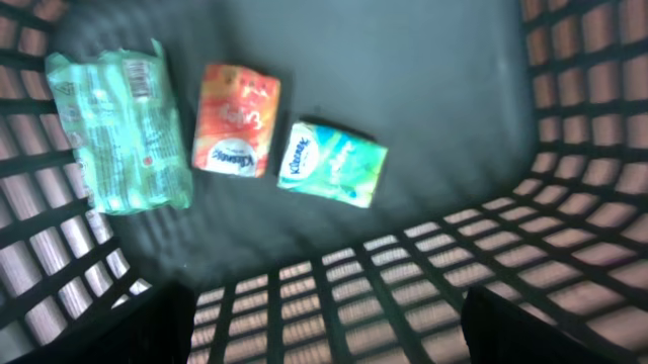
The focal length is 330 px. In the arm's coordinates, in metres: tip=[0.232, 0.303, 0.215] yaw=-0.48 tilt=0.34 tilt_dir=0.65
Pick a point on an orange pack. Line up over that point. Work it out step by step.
Orange pack: pixel (239, 92)
Going straight down, the gripper lands at: (291, 190)
Gap right in the image ≈ -0.037 m
Gap up in the image ≈ 0.076 m
Image right, in the arm's axes = (cos(yaw), sin(yaw)) = (cos(-0.48), sin(-0.48)) = (0.887, -0.462)
Image up, in the arm's axes = (-sin(yaw), cos(yaw)) = (0.462, 0.887)
Move = gap right · image right + gap up · image up = -0.037 · (0.887, -0.462) + 0.076 · (0.462, 0.887) = (0.002, 0.085) m
Target = tip + move = (0.232, 0.303) + (0.002, 0.085) = (0.234, 0.388) m
Length of the move = √(0.002² + 0.085²) = 0.085 m
Lined up to begin with (within 0.02 m)? 0.085 ≥ 0.02, so no
